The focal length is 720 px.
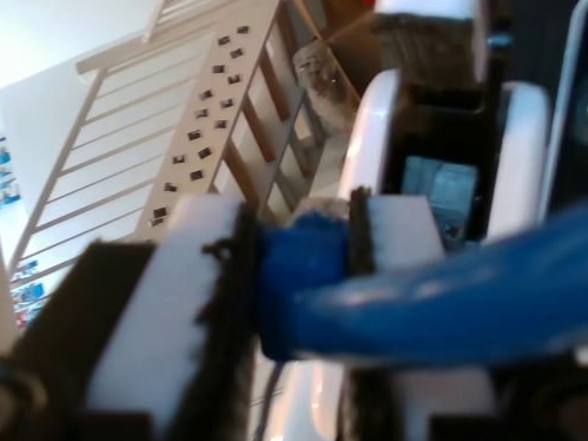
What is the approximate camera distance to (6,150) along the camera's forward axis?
4.41 meters

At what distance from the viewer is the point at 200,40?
4.60 m

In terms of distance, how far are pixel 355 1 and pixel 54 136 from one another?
1.98 metres

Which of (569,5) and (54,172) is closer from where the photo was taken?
(569,5)

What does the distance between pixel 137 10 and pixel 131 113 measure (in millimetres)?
618

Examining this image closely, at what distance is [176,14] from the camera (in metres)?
4.48

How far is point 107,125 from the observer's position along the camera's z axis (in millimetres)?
4409

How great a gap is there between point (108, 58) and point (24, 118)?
633 mm

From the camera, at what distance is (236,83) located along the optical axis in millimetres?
4419

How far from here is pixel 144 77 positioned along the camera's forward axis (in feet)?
14.78

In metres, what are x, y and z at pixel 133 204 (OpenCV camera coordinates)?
(-0.906, -0.090, 4.114)

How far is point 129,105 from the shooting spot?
442.0 centimetres

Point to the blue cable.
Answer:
(502, 290)

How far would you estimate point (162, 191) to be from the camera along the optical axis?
411.3cm

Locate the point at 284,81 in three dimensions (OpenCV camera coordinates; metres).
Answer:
(-0.065, -0.968, 5.015)

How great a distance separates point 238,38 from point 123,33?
2.300 ft

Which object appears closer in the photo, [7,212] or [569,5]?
[569,5]

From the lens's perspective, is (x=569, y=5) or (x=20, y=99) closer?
(x=569, y=5)
